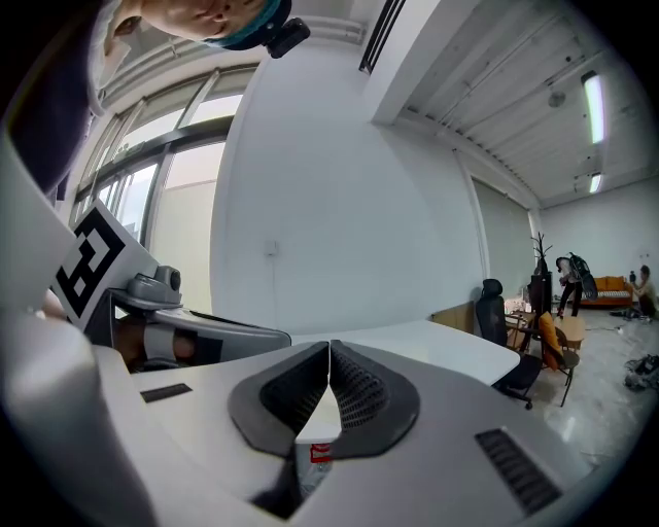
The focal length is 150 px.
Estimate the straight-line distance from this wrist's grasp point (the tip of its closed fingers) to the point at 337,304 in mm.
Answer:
809

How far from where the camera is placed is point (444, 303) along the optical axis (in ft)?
3.48

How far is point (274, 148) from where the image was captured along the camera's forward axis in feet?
2.97

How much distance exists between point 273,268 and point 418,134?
1.86 metres

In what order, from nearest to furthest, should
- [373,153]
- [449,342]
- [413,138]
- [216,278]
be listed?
[449,342], [216,278], [373,153], [413,138]

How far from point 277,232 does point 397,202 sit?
0.86 meters

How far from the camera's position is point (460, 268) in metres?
1.14

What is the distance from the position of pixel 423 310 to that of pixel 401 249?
0.48m

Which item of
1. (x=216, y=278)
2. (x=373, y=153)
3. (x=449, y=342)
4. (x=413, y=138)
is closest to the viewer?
(x=449, y=342)

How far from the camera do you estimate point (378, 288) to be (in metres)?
0.95

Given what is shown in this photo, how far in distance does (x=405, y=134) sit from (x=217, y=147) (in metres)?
1.81

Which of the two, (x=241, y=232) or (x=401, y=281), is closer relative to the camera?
(x=241, y=232)

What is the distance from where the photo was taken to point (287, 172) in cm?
90.9

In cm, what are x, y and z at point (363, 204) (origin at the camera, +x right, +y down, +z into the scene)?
(21.5, -39.0, 98.8)

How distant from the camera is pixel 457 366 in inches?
12.96

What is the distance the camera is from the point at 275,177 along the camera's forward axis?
2.924ft

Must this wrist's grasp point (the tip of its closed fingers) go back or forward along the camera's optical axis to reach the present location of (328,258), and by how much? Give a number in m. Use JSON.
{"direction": "forward", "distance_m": 0.803}

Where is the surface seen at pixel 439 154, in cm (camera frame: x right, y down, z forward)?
(112.3, -113.0, 124.0)

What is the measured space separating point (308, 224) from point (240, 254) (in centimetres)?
43.3

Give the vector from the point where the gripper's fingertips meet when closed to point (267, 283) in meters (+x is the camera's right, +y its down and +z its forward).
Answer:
(-0.355, 0.064, 0.727)

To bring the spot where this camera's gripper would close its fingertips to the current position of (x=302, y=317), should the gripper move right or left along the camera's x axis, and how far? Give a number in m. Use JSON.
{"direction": "left", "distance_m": 0.160}

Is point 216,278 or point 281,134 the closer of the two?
point 216,278

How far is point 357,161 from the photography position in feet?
3.33

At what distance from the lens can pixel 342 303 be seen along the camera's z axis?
89.8 centimetres

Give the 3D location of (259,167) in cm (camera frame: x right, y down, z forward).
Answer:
(-47.1, -62.9, 87.6)

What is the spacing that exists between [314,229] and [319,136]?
29.56 inches

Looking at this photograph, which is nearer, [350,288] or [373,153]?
[350,288]
